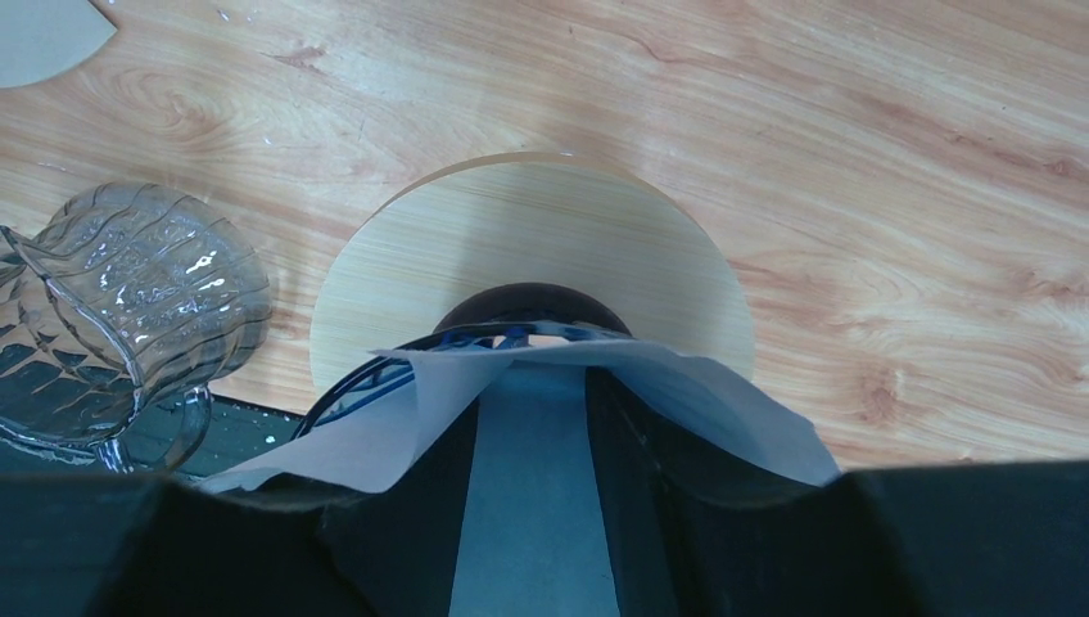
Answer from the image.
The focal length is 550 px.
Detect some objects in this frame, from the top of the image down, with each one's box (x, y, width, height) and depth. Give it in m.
- round wooden board: [311, 154, 444, 238], 0.131 m
- clear glass pitcher: [0, 184, 271, 288], 0.225 m

